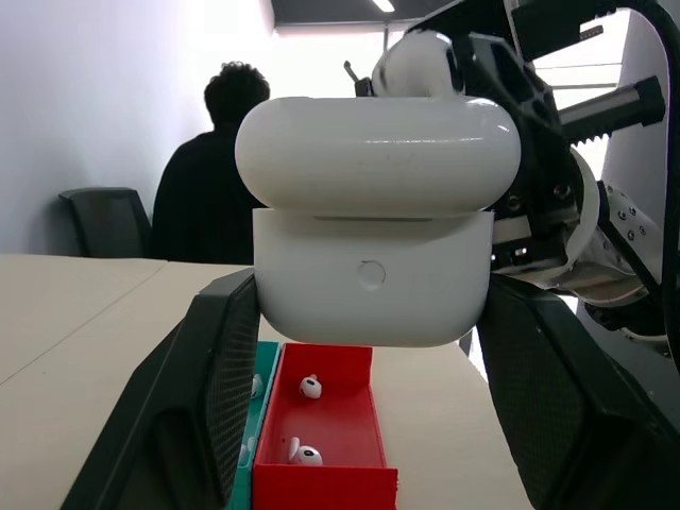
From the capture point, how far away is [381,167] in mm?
71

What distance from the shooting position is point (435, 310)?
3.33 inches

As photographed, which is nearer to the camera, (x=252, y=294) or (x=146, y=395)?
(x=146, y=395)

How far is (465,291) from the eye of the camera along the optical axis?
0.08m

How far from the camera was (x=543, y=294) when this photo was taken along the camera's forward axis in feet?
0.26

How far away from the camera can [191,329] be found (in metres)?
0.07

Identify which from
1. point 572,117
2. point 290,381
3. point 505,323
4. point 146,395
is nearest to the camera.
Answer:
point 146,395

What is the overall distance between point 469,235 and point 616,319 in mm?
232

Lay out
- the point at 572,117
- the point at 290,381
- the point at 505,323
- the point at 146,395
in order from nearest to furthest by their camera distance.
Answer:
the point at 146,395 → the point at 505,323 → the point at 572,117 → the point at 290,381

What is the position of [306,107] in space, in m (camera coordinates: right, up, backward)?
(-0.006, 0.027, -0.076)

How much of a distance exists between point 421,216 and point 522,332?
28mm

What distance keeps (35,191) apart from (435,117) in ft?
3.36

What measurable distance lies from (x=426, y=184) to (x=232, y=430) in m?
0.05

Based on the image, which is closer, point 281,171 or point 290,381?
point 281,171

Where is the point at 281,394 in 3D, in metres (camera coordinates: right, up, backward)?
(-0.044, -0.102, -0.311)

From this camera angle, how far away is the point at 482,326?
0.09m

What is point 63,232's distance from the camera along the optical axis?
0.93 metres

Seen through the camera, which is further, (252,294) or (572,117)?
(572,117)

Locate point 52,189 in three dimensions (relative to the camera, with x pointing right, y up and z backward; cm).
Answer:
(-62.3, 14.8, -89.5)

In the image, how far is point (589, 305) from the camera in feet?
0.87

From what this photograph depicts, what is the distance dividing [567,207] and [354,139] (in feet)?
0.30

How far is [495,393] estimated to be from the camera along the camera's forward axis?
3.43 inches
